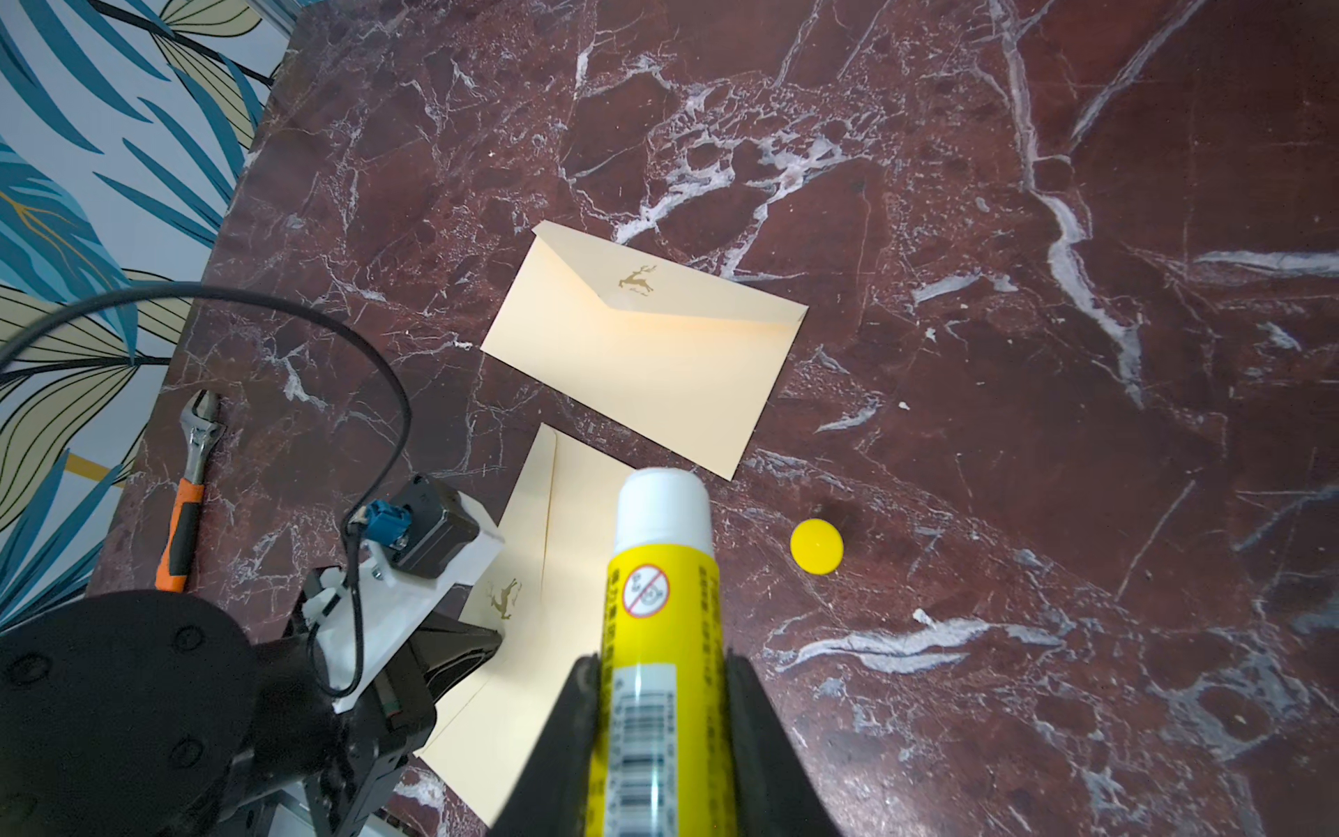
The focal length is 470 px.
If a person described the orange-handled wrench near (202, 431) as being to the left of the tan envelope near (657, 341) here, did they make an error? No
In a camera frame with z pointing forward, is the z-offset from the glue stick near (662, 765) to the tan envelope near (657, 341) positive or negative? Positive
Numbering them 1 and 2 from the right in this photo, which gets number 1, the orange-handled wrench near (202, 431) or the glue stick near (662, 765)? The glue stick
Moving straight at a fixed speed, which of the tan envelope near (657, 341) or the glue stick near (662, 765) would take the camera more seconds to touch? The tan envelope
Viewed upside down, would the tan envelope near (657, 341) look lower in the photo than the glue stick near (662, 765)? Yes
